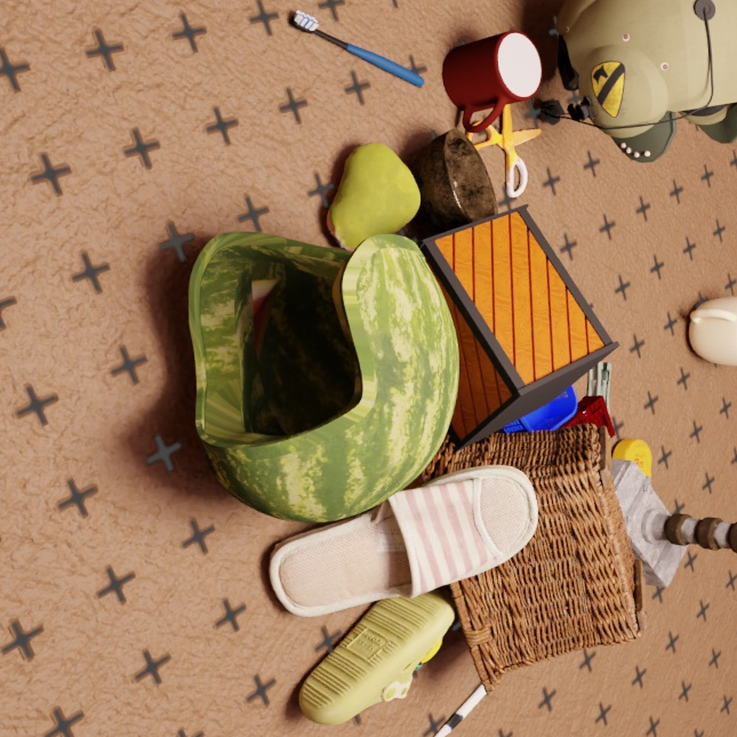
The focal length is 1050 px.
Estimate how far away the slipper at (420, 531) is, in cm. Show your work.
Edges: (273, 592), (536, 496)
True size parallel to the image plane ≈ 26.3 cm
Size in pixels = √((536 − 273)² + (592 − 496)²) = 280 px
Distance from the camera = focal length × true size ÷ size in pixels = 1050 × 26.3 ÷ 280 = 98.6 cm
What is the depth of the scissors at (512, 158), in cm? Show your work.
Edges: (507, 104), (513, 199)
True size parallel to the image plane ≈ 11.0 cm
Size in pixels = √((513 − 507)² + (199 − 104)²) = 95 px
Distance from the camera = focal length × true size ÷ size in pixels = 1050 × 11.0 ÷ 95 = 121.6 cm
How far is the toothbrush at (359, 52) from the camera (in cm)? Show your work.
Edges: (289, 14), (422, 86)
True size parallel to the image plane ≈ 15.3 cm
Size in pixels = √((422 − 289)² + (86 − 14)²) = 151 px
Distance from the camera = focal length × true size ÷ size in pixels = 1050 × 15.3 ÷ 151 = 106.4 cm
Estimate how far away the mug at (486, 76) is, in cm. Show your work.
Edges: (449, 98), (538, 53)
True size parallel to the image plane ≈ 10.9 cm
Size in pixels = √((538 − 449)² + (98 − 53)²) = 100 px
Distance from the camera = focal length × true size ÷ size in pixels = 1050 × 10.9 ÷ 100 = 114.5 cm
